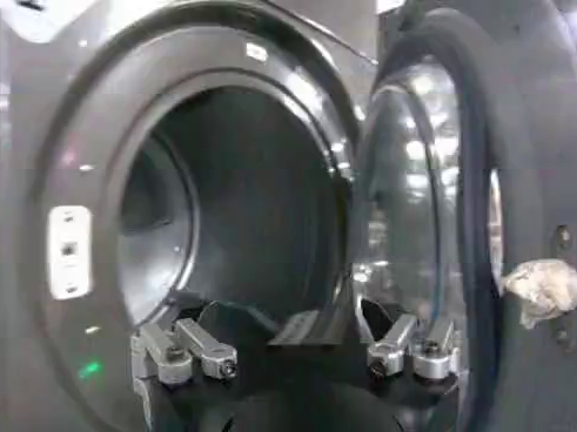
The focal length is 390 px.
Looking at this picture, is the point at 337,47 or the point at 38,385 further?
the point at 337,47

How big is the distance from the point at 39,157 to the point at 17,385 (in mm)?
195

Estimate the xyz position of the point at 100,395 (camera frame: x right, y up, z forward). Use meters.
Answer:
(-0.184, -0.175, 0.368)

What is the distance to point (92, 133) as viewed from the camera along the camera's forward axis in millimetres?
351

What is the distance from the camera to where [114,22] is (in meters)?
0.365

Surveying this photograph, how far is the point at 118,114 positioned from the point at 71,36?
0.246 ft

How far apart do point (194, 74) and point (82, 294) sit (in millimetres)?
268

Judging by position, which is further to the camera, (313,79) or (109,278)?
(313,79)

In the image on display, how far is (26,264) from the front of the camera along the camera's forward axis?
1.041 feet

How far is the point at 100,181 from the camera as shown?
35.3cm

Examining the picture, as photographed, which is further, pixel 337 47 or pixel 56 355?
pixel 337 47

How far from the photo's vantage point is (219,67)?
0.477 metres

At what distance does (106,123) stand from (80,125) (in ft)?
0.073

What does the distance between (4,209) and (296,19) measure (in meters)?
0.459

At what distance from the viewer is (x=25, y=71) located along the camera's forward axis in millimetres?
315

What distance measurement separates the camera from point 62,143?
13.21 inches

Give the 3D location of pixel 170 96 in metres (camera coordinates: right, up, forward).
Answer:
(-0.129, 0.131, 0.422)

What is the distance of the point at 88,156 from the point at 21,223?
0.080m

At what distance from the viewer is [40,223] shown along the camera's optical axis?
32.3 centimetres

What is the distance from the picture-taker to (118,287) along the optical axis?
373 millimetres

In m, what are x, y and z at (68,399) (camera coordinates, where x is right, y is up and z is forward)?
(-0.205, -0.171, 0.350)
